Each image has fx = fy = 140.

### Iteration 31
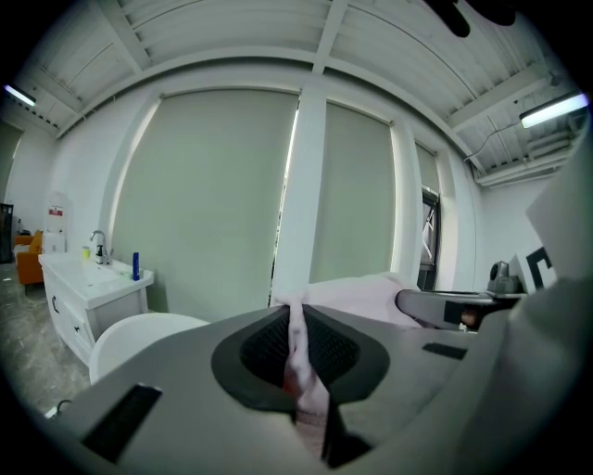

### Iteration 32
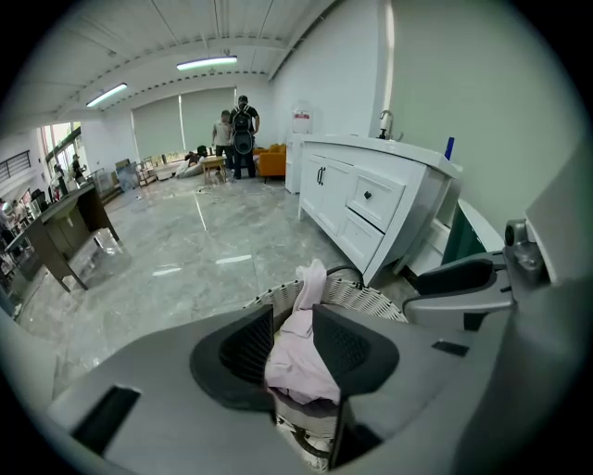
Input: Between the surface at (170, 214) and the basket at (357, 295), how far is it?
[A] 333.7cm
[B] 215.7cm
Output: B
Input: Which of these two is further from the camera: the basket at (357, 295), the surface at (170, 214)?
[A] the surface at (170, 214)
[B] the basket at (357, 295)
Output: A
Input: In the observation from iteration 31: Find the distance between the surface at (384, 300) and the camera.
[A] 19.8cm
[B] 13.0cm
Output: B
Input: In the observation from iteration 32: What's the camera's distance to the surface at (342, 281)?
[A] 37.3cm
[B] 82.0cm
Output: A
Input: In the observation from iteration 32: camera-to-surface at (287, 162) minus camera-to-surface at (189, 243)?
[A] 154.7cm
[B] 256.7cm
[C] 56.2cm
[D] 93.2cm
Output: D
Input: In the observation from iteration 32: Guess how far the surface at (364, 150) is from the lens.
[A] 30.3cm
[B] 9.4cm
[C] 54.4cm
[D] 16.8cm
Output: C
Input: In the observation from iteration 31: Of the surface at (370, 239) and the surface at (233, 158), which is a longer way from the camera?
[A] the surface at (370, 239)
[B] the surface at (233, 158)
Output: A
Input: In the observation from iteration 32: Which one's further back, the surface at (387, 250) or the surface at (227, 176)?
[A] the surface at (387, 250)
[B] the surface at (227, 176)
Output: B
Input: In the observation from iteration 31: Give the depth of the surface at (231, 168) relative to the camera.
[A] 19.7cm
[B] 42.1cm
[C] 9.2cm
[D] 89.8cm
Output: D
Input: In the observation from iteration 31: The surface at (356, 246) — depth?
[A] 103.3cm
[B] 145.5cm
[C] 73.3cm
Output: A
